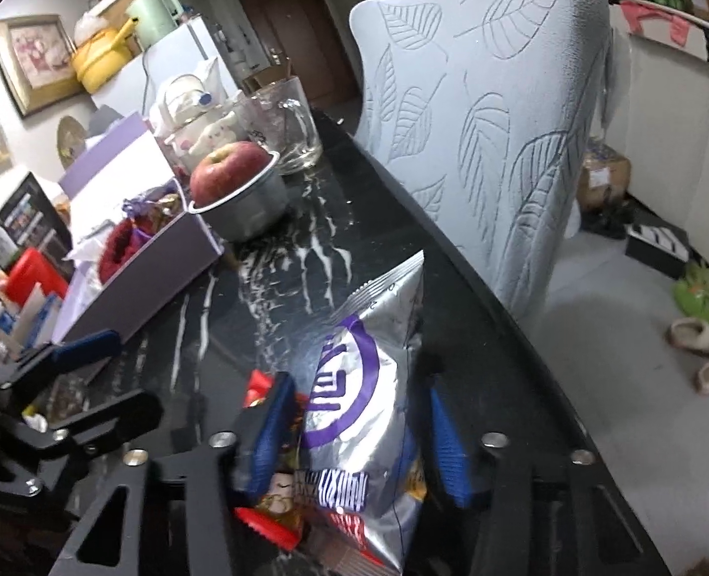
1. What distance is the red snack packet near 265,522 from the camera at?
About 0.086 meters.
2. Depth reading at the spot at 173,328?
About 0.233 meters.
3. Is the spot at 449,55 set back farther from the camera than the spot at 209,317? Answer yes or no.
Yes.
